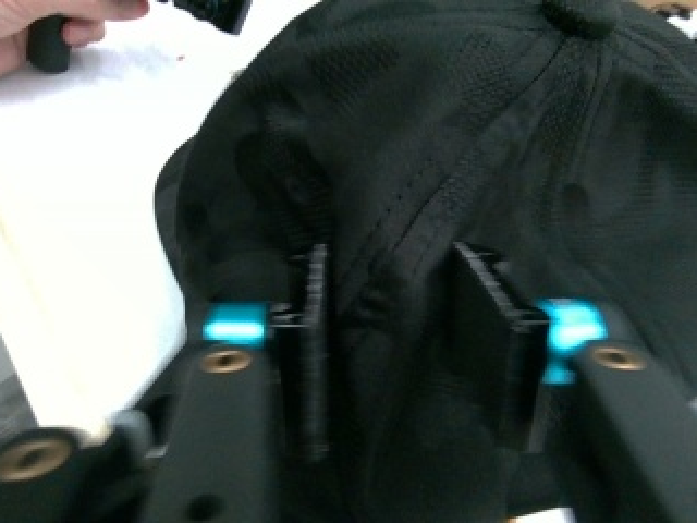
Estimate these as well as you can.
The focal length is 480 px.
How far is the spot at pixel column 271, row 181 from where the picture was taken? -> around 11.2 cm
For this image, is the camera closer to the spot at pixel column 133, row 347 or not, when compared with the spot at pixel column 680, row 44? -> no
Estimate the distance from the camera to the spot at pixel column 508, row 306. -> around 7.8 cm
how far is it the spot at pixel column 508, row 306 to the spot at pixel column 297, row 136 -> around 6.0 cm
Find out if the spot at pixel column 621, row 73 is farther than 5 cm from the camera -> yes
